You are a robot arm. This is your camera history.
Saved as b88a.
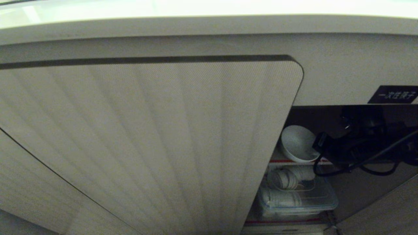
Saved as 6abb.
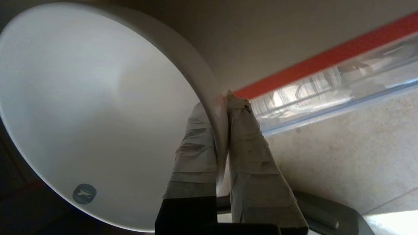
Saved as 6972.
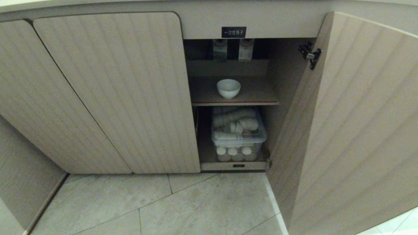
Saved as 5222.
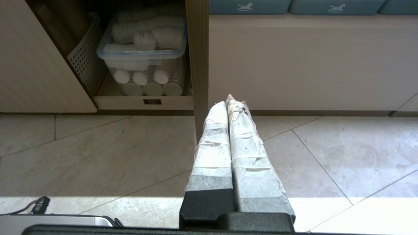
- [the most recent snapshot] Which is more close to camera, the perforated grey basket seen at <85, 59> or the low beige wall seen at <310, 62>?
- the low beige wall
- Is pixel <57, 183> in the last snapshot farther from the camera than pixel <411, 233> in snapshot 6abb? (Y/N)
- Y
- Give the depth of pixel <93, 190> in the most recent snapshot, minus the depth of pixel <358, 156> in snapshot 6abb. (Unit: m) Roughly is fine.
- 0.13 m
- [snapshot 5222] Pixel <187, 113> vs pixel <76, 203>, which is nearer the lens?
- pixel <76, 203>
